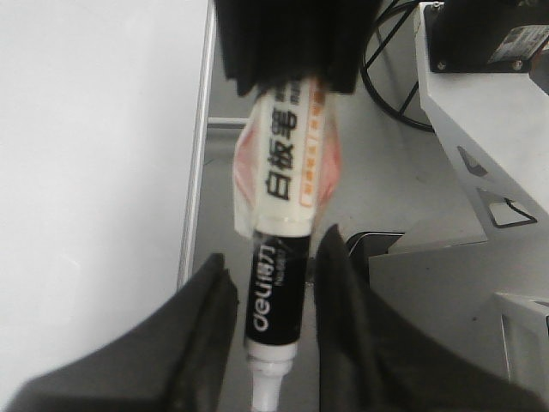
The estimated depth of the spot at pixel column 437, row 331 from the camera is 26 inches.
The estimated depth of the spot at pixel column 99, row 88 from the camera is 15 inches.
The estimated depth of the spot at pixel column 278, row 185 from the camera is 4 inches.
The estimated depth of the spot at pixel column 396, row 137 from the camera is 51 inches.
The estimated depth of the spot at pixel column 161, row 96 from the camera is 17 inches.
